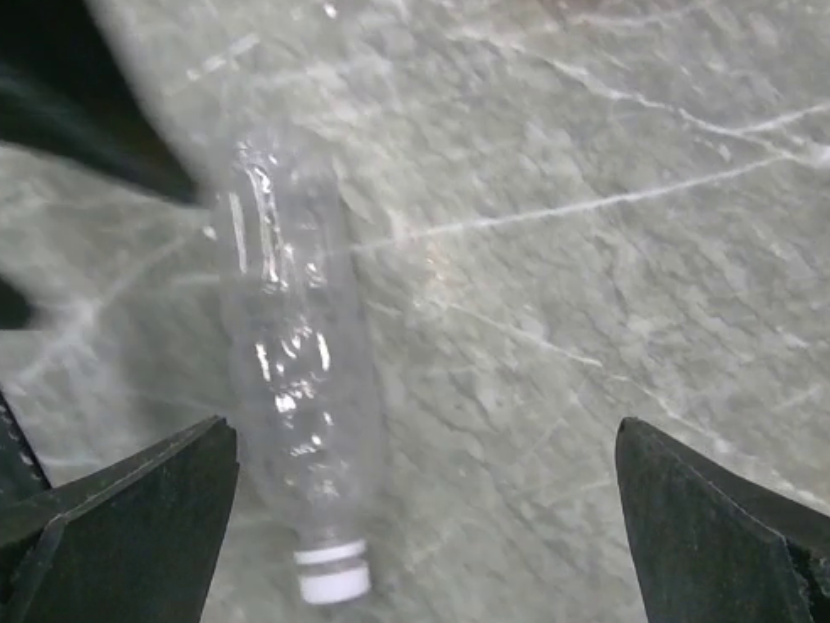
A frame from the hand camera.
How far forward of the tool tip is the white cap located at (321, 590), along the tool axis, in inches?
1.0 inches

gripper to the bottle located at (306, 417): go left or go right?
left

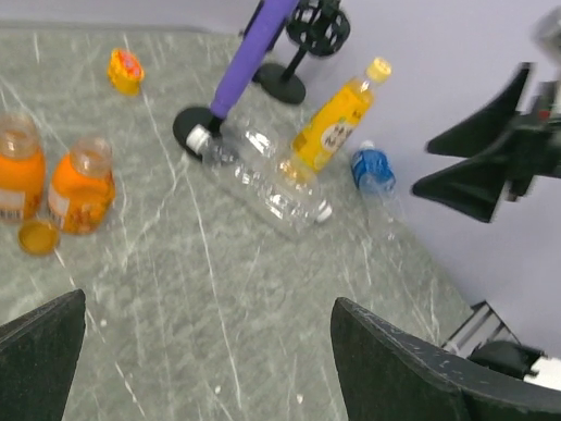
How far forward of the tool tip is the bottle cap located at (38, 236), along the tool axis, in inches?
8.8 inches

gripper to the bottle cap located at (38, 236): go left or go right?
left

